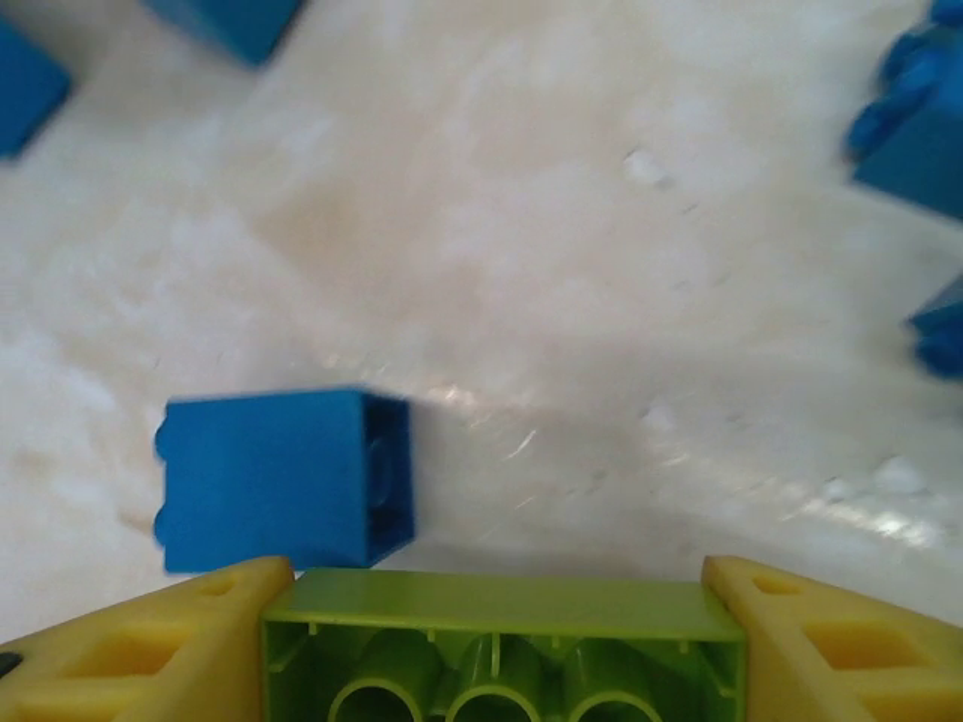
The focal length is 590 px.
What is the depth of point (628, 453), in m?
0.12
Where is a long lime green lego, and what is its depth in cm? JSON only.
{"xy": [504, 647], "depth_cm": 7.7}
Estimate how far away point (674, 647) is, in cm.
7.7
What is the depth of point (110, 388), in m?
0.15
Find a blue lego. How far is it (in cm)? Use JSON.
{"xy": [285, 479], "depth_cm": 10.3}
